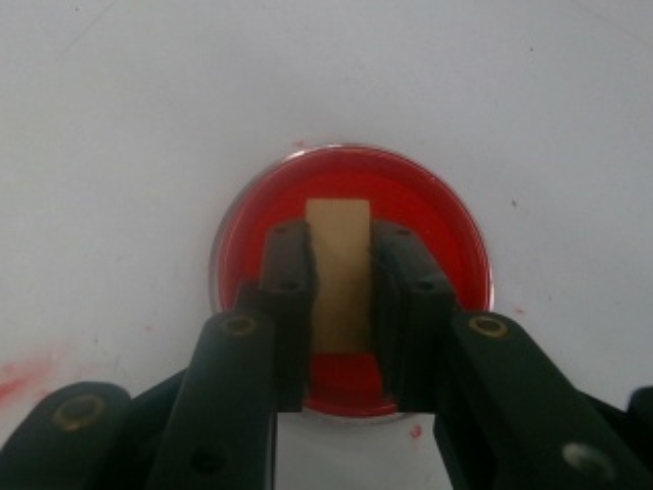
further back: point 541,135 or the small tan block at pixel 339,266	point 541,135
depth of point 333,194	13 centimeters
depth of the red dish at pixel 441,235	13 centimeters
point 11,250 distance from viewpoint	13 centimeters
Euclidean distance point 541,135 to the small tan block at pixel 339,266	10 centimeters
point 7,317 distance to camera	12 centimeters
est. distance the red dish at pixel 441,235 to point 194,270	7 centimeters
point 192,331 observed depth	13 centimeters
